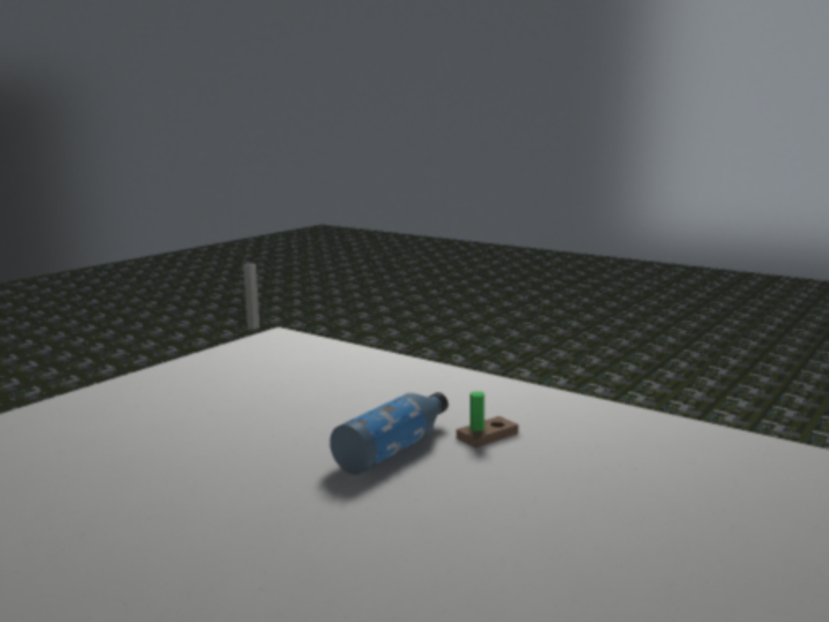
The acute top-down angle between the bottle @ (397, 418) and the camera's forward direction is 37 deg.
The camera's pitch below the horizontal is 15 deg.
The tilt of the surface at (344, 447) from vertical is 0 deg.
